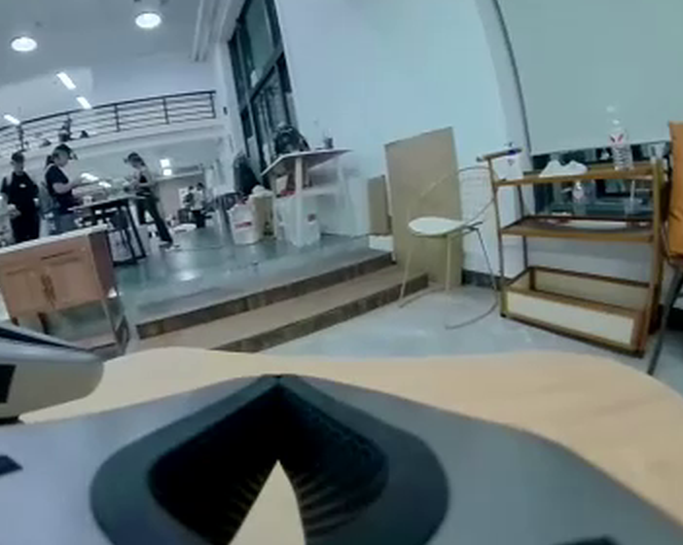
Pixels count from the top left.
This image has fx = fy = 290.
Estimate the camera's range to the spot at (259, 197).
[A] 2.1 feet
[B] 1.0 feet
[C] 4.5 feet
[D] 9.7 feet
D
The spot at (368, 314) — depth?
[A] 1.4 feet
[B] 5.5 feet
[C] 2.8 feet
B
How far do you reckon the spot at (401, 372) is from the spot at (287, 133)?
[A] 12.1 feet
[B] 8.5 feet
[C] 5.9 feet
B
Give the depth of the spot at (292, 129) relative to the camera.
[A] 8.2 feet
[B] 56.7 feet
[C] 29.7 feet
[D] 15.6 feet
A
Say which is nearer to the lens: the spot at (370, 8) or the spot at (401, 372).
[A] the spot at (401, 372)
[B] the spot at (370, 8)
A
